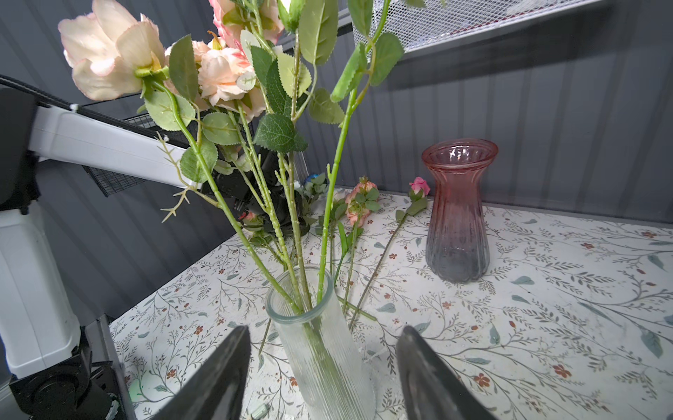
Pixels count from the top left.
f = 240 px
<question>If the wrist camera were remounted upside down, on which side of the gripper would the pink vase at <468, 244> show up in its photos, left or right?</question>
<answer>Left.</answer>
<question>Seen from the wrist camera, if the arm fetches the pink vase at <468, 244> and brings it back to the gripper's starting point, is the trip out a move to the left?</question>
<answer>No.</answer>
